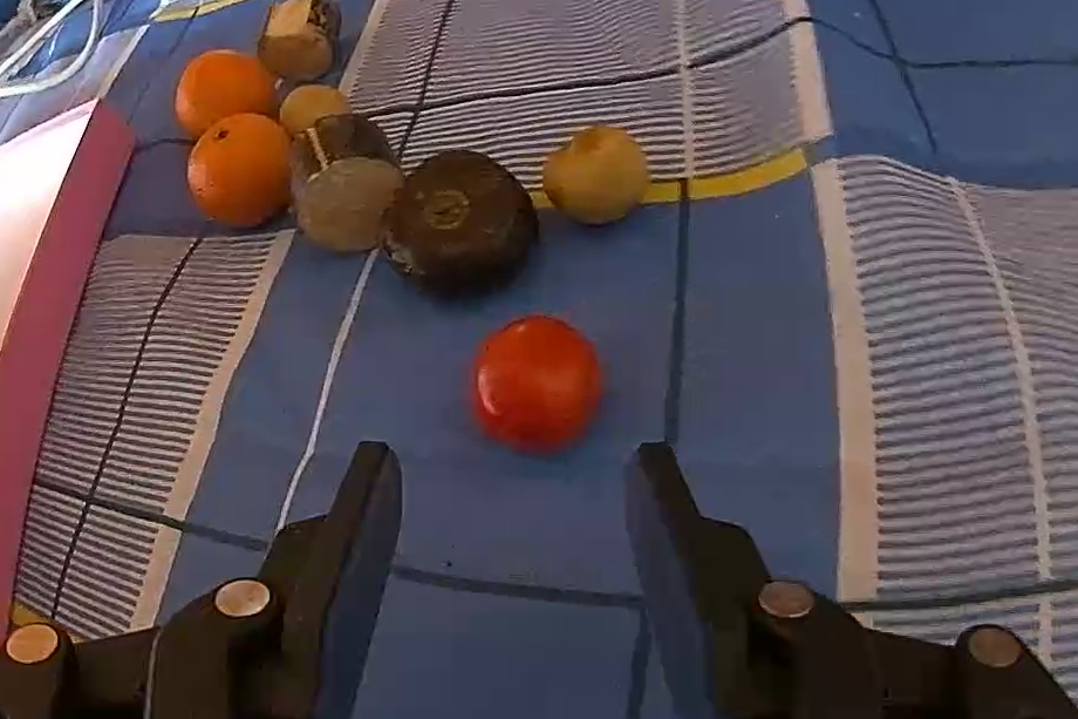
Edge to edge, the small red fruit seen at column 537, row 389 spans 3 cm.
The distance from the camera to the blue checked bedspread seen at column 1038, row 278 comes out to 14 cm.
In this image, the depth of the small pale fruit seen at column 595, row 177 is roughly 18 cm.
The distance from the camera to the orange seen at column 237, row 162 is 22 cm.
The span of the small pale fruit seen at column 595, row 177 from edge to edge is 3 cm.
